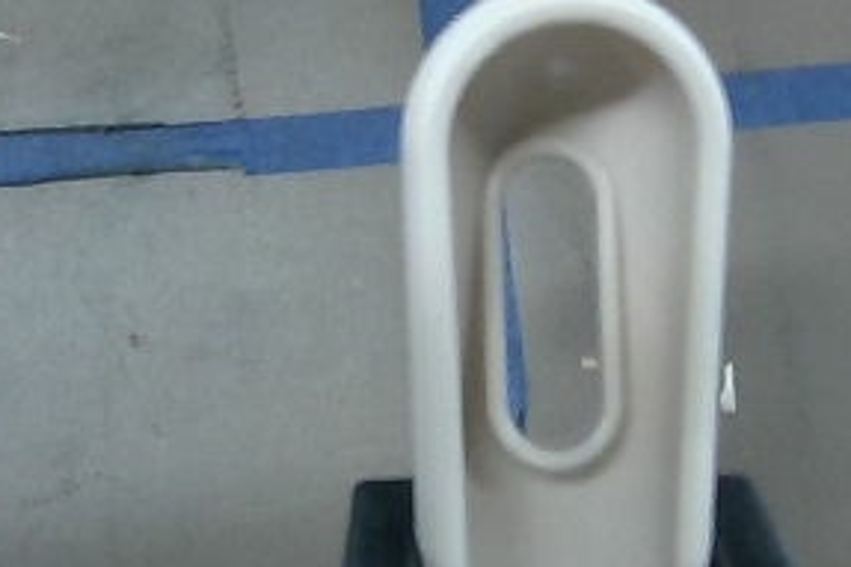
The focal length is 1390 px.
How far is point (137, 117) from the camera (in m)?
0.235
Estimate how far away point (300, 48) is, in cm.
23.7
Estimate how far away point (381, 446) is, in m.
0.226
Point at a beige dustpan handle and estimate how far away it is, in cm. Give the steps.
Location: (564, 547)
Edges: (416, 452), (713, 452)
Apparent size = 713 - 416 = 297 px
Actual size: about 3.1 cm
Depth = focal length * actual size / apparent size = 1390 * 3.1 / 297 = 14.5 cm
